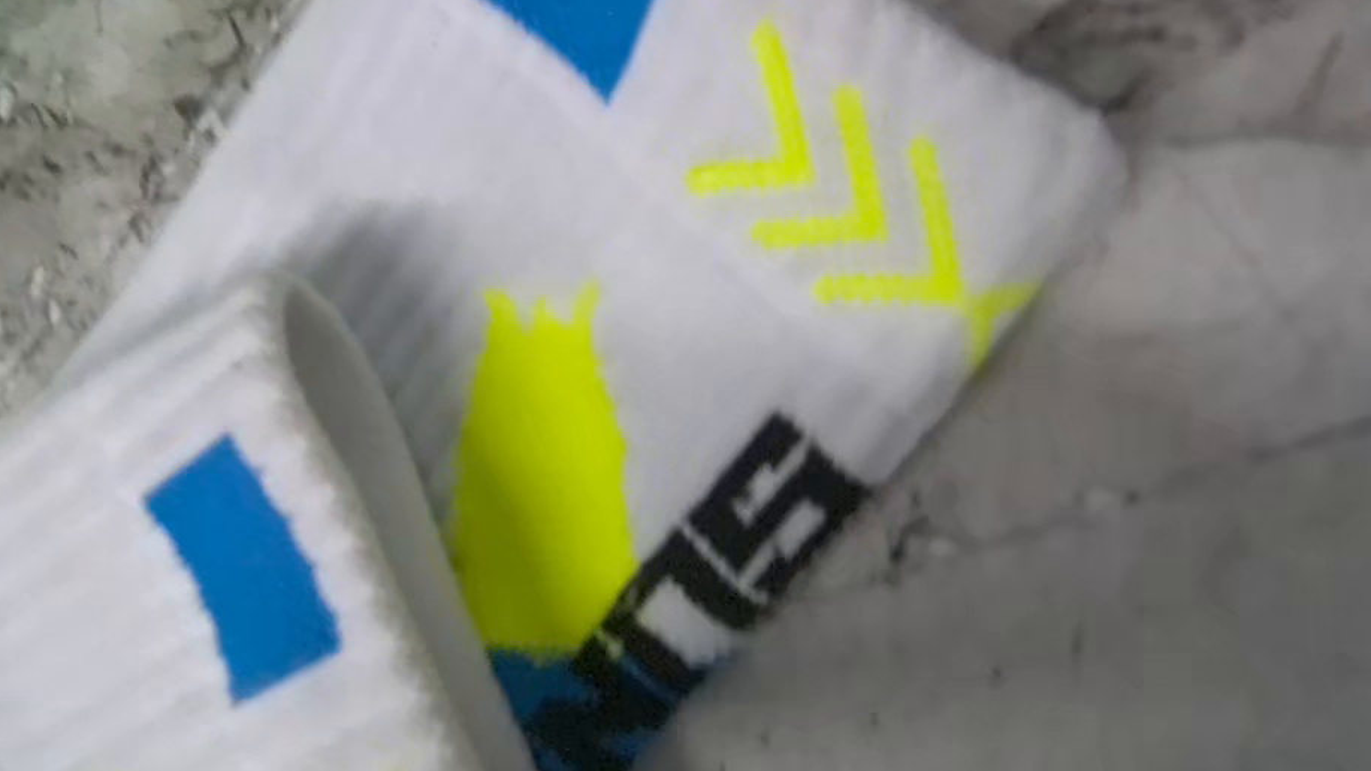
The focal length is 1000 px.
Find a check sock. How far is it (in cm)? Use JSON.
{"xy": [670, 209], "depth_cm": 9.7}
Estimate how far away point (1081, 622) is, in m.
0.094
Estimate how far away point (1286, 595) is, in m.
0.087
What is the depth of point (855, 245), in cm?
9.4
